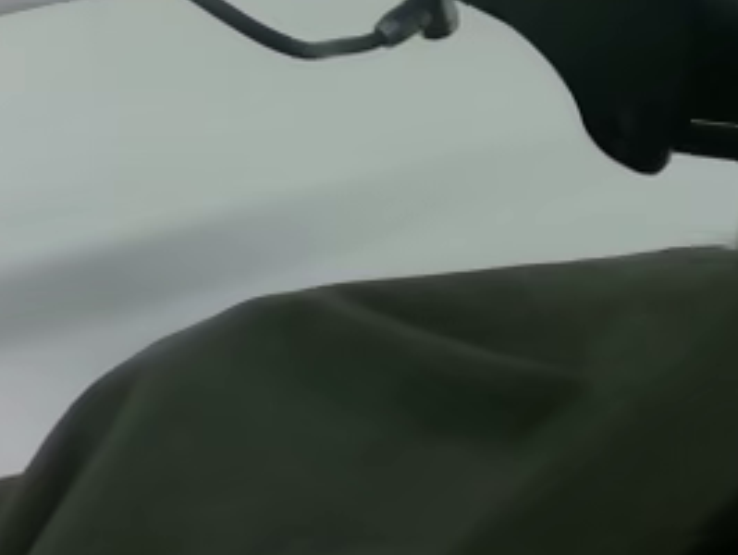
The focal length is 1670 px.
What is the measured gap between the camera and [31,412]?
506mm

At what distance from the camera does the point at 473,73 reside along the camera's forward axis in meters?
0.76

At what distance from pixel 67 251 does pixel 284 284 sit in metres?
0.09

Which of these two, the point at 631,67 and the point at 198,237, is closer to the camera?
the point at 631,67

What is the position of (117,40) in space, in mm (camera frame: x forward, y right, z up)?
(855, -129, 122)

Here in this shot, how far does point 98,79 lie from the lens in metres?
0.80

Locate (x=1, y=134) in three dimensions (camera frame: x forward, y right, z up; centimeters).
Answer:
(74.0, -16.4, 6.3)

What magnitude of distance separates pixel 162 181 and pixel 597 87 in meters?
0.34

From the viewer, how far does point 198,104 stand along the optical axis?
751 mm

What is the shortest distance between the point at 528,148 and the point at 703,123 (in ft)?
1.02

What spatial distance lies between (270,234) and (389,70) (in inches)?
7.25

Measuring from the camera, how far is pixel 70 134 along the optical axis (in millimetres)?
732

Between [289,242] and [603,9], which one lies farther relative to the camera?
[289,242]

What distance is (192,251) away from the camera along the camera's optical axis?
1.978ft

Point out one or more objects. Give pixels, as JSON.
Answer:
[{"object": "navy green shirt", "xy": [514, 553]}]

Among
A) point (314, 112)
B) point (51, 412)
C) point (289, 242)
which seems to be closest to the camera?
point (51, 412)

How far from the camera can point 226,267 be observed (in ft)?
1.93

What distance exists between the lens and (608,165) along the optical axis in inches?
25.10
